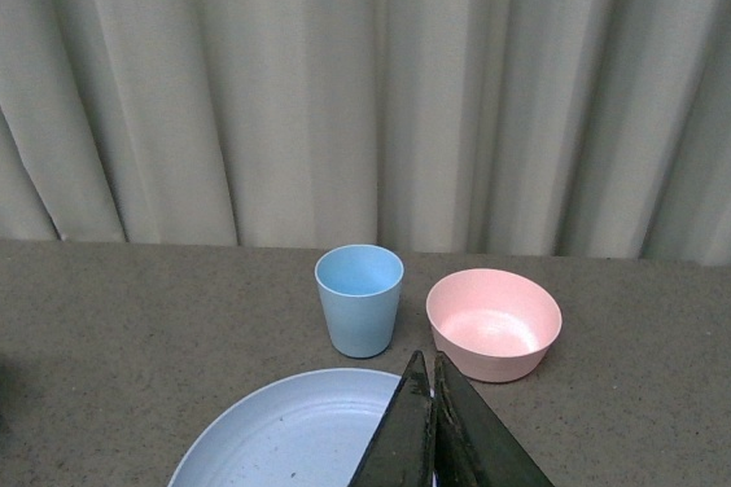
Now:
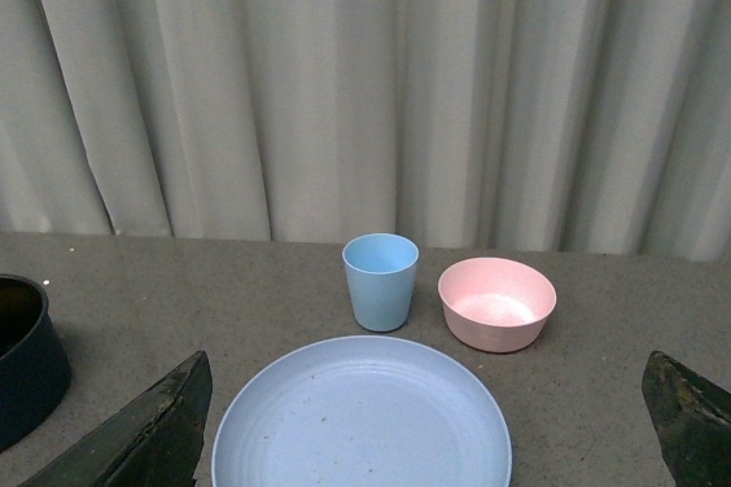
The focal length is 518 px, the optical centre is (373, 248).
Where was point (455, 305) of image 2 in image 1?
[445, 326]
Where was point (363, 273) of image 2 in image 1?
[339, 296]
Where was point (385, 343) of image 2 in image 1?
[365, 378]
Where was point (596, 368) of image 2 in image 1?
[608, 400]
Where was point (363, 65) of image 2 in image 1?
[338, 47]
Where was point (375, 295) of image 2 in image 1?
[353, 320]
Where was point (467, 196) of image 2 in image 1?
[457, 195]
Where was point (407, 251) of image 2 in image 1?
[390, 266]
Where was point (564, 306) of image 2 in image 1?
[568, 323]
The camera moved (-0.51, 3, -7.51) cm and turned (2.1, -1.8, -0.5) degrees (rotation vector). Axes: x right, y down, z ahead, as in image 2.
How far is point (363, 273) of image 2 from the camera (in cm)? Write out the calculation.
Same point in image 1: (339, 296)
Lens distortion: small
Without the rotation = (339, 296) rotated by (-2.1, 1.8, 0.5) degrees = (355, 315)
Shift in y = 315 - 273 = 42 px
Pixels from centre = 315 - 248 = 67 px
Depth = (focal length × move down - pixels from centre × move ahead) / shift = (518 × 3 - 67 × (-7.51)) / 42 = (1554 - (-503.17)) / 42 = 2057.17 / 42 = 49.0 cm
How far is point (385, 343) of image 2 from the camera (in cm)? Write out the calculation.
Same point in image 1: (365, 378)
Lens distortion: small
Without the rotation = (365, 378) rotated by (-2.1, 1.8, 0.5) degrees = (380, 398)
Shift in y = 398 - 343 = 55 px
Pixels from centre = 398 - 248 = 150 px
Depth = (focal length × move down - pixels from centre × move ahead) / shift = (518 × 3 - 150 × (-7.51)) / 55 = (1554 - (-1126.5)) / 55 = 2680.5 / 55 = 48.7 cm
